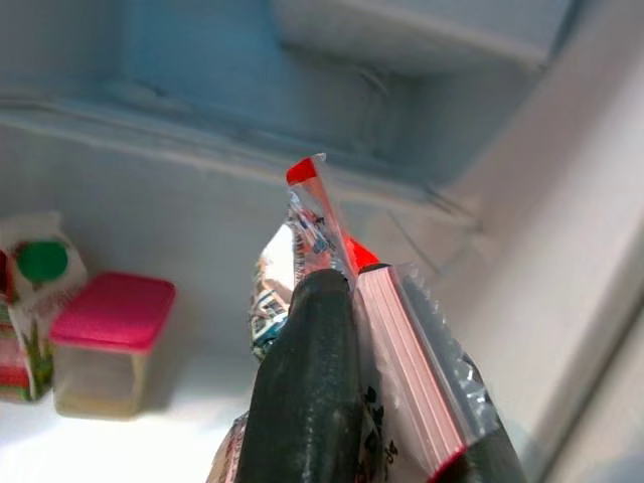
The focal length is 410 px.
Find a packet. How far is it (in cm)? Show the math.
Position in the image: (43, 274)
Edges: (43, 213), (43, 392)
Apparent span = 392 - 213 = 179 px
Actual span ~ 12.1 cm
Distance = focal length * actual span / apparent span = 410 * 12.1 / 179 = 27.7 cm
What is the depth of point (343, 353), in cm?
6.2
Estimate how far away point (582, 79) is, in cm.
21.9
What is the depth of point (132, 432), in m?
0.268
